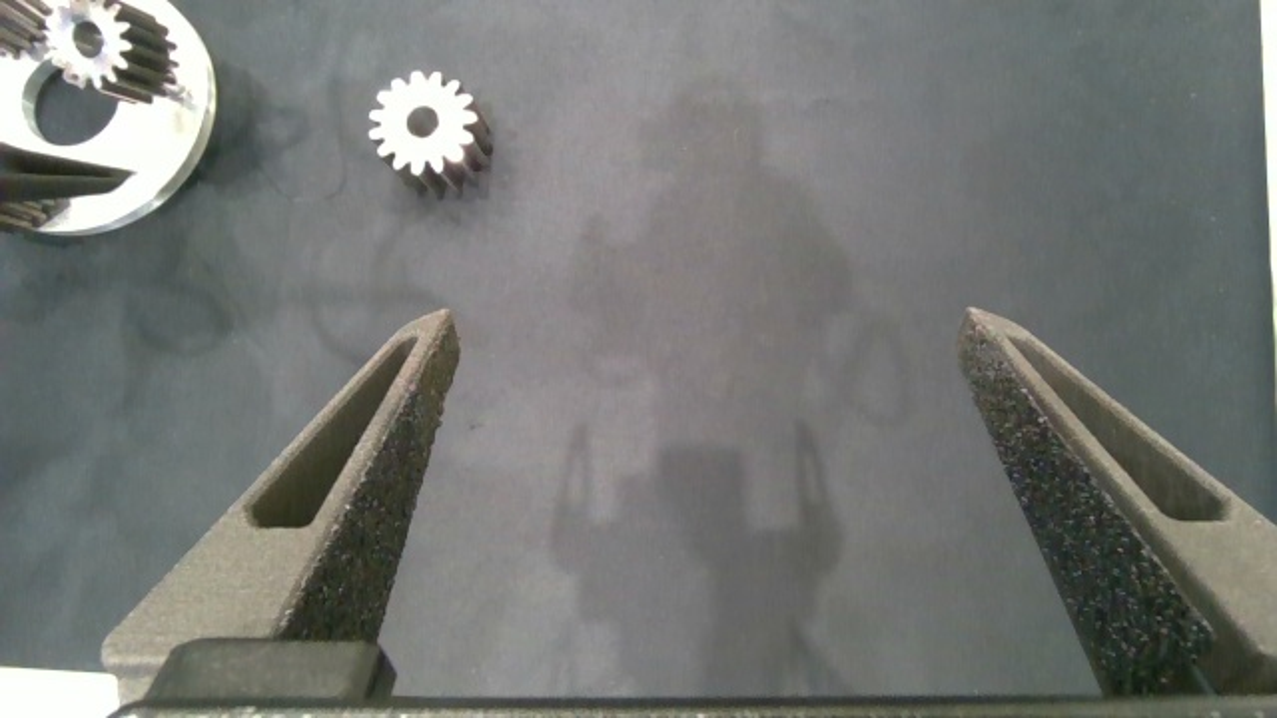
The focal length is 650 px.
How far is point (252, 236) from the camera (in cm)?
32.3
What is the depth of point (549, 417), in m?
0.309
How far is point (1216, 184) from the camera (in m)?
0.315
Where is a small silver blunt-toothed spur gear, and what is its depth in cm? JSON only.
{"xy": [431, 136], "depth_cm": 29.5}
